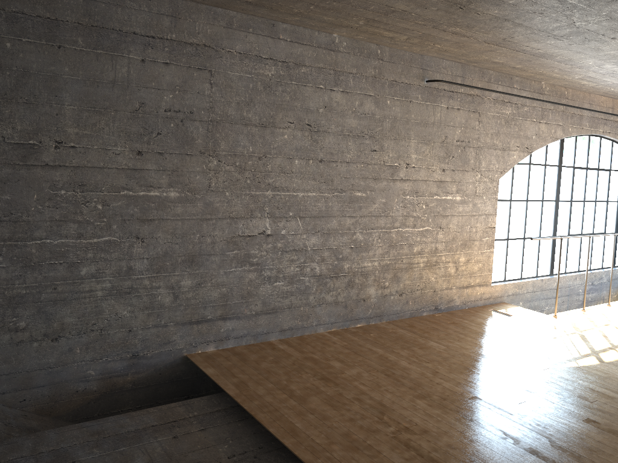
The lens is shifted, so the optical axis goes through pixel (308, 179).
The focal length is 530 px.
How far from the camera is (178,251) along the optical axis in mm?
3780

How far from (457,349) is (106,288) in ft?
9.01

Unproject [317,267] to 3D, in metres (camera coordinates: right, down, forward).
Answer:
(0.07, 0.74, 4.48)

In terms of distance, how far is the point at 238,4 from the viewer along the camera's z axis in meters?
3.71

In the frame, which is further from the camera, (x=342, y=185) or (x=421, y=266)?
(x=421, y=266)

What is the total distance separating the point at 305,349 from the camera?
4.11 metres

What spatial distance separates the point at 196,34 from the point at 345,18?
3.56 ft

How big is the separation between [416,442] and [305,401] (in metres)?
0.72

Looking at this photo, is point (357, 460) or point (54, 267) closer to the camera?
point (357, 460)

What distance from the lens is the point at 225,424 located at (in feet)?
10.0

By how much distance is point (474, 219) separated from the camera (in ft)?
18.4

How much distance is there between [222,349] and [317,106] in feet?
6.71

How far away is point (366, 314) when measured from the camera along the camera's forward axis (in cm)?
483

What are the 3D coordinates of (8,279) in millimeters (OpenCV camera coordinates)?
(-1800, 597, 3187)

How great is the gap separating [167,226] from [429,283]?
2.76 m

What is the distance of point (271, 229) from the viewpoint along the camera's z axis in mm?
4202

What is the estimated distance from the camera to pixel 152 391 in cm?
374

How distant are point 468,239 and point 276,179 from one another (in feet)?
7.97

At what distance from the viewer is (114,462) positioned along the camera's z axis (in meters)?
2.63

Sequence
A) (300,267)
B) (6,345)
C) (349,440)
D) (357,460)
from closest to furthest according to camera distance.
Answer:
(357,460)
(349,440)
(6,345)
(300,267)

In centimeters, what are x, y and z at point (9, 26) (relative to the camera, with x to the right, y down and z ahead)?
(-175, -89, 310)

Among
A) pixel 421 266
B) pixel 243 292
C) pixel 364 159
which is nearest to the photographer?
pixel 243 292

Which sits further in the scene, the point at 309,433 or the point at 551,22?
the point at 551,22
